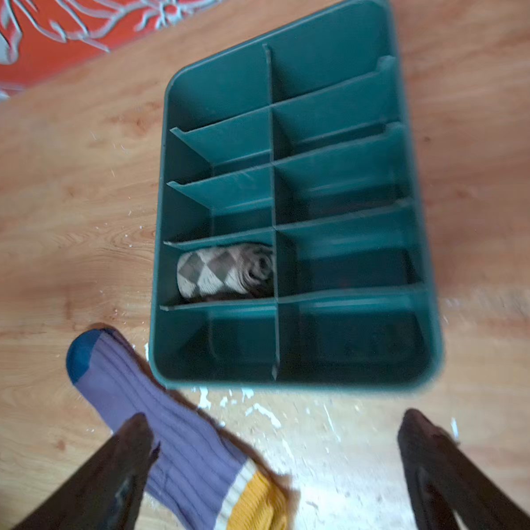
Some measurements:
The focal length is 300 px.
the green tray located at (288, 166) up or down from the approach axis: up
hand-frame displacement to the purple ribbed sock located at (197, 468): left 8.2 cm, then down 23.4 cm, then forward 12.2 cm
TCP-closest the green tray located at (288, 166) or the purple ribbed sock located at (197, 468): the green tray
